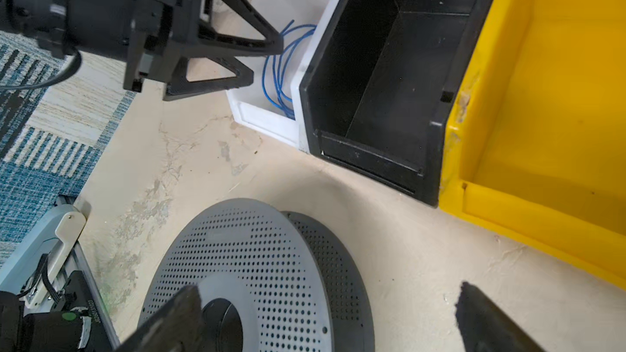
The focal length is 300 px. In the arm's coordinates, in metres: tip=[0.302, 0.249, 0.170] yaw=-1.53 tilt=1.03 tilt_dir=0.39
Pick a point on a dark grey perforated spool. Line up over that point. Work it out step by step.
Dark grey perforated spool: pixel (268, 252)
Spot straight below the gripper: (430, 300)
Error right in the picture ≈ -0.099 m
Error up in the picture ≈ 0.031 m
Picture right, in the arm's axes = (cos(yaw), sin(yaw)) = (cos(-1.53), sin(-1.53)) = (0.041, -0.999)
Picture up, in the arm's axes = (-sin(yaw), cos(yaw)) = (0.999, 0.041)
Move = error right · picture right + error up · picture up = -0.099 · (0.041, -0.999) + 0.031 · (0.999, 0.041) = (0.027, 0.100) m
New position = tip + move = (0.302, 0.249) + (0.027, 0.100) = (0.329, 0.349) m
Distance to move = √(0.027² + 0.100²) = 0.104 m
Lined up before the move (within 0.02 m)? 0.104 ≥ 0.02, so no
